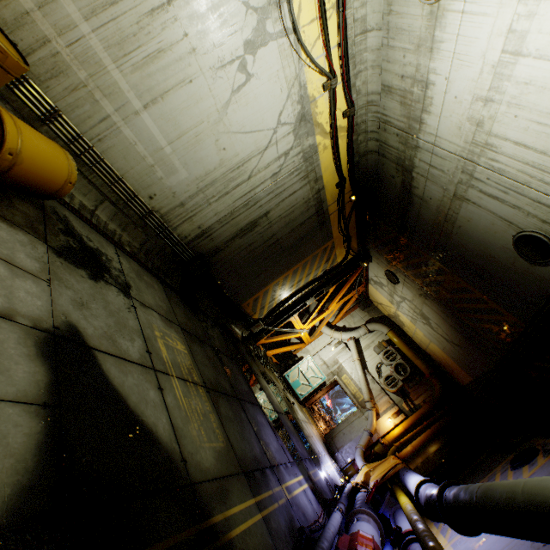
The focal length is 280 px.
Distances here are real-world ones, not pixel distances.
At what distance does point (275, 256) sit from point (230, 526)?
24.2 ft

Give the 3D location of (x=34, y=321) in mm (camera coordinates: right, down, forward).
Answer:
(-2199, 429, 2518)

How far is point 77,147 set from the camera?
4.71 metres

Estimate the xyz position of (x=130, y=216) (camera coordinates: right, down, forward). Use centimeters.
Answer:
(-316, -128, 600)

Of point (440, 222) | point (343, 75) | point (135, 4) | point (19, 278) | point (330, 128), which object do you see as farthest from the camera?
point (440, 222)

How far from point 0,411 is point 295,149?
23.4 ft

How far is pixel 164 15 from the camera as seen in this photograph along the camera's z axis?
13.9 ft

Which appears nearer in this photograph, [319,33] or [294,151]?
[319,33]

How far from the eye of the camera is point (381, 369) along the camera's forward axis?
50.3 ft

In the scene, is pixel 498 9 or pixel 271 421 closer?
pixel 498 9

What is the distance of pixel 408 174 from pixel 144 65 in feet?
22.2

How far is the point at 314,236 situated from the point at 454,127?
5.14 metres

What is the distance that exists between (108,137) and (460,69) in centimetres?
647

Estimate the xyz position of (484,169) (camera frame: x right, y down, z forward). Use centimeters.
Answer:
(442, -222, 581)

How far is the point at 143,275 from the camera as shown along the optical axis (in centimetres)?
591

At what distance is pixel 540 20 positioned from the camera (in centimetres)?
380

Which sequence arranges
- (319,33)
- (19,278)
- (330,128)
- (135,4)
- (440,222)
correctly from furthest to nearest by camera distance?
(440,222) > (330,128) > (319,33) > (135,4) > (19,278)

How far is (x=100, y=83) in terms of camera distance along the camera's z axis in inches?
172

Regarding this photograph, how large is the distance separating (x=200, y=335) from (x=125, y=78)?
17.4 ft

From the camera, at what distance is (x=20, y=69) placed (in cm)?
297

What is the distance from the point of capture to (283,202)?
26.6 ft

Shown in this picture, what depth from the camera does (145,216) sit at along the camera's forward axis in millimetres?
6160

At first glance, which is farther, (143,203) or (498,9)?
(143,203)
